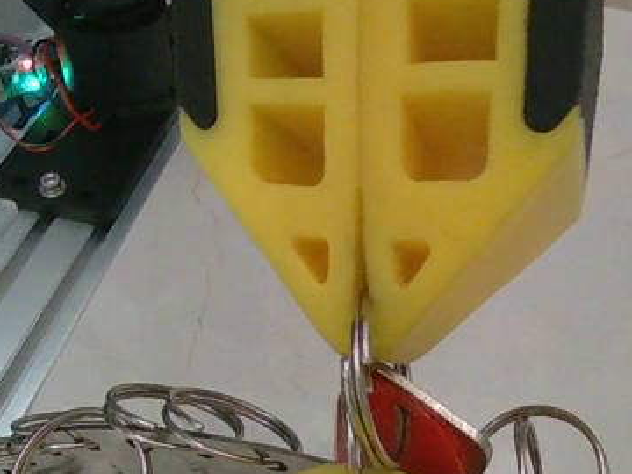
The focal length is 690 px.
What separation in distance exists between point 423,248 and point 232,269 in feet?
0.895

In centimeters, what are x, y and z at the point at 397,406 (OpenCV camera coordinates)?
(1.2, 2.5, 10.0)

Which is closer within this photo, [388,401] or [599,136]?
[388,401]

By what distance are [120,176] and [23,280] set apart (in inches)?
2.92

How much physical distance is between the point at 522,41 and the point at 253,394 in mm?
251

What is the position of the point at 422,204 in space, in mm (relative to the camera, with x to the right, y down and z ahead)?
(13, -4, 81)

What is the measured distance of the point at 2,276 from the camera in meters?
0.340

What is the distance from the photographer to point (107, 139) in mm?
394

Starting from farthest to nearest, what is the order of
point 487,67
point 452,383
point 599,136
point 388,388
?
1. point 599,136
2. point 452,383
3. point 388,388
4. point 487,67

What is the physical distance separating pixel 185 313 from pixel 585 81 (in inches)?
10.91

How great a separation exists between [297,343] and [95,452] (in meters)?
0.200

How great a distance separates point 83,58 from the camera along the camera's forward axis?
0.376 meters

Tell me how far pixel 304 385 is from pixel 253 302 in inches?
2.03

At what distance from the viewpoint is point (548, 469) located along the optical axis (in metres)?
0.287

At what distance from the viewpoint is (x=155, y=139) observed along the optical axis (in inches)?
15.76

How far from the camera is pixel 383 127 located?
81 mm

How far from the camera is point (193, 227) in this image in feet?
1.204

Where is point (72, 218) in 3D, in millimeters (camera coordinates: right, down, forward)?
(-126, -9, 366)

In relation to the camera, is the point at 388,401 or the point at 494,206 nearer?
the point at 494,206

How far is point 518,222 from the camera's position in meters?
0.080

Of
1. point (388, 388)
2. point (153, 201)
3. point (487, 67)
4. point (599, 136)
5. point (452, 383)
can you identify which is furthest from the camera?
point (599, 136)

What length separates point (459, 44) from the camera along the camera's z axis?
3.23 inches
